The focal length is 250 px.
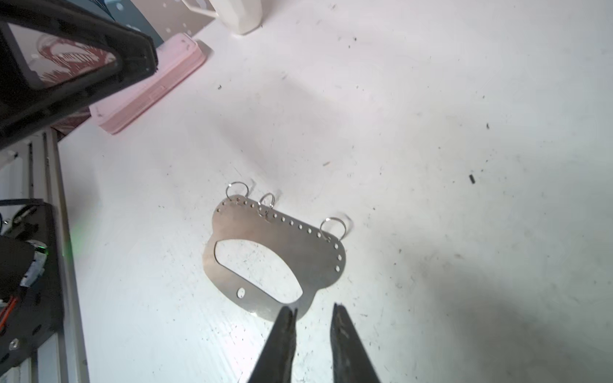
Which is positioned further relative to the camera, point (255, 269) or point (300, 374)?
point (255, 269)

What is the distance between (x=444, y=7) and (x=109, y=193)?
50.5 centimetres

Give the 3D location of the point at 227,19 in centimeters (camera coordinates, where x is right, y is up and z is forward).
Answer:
(-13.4, 27.4, 40.6)

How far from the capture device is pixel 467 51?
26.4 cm

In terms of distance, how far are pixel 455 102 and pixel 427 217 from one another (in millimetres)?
122

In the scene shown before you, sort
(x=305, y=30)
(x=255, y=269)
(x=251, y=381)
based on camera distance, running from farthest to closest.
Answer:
(x=305, y=30) → (x=255, y=269) → (x=251, y=381)

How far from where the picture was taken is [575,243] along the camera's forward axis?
167mm

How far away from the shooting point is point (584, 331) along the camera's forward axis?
14.9cm

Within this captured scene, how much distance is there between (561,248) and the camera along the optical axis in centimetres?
16.8

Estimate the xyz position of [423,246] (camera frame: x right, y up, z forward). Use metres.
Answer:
(0.093, -0.040, 0.195)

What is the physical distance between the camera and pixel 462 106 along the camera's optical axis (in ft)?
0.78

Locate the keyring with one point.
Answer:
(260, 205)

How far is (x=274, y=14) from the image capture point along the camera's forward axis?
1.408 ft

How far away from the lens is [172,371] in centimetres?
21.6

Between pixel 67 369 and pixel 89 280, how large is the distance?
7.8 centimetres

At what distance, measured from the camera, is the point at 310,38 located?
364 mm

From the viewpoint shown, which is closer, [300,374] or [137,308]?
[300,374]

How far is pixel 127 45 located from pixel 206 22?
0.55 m
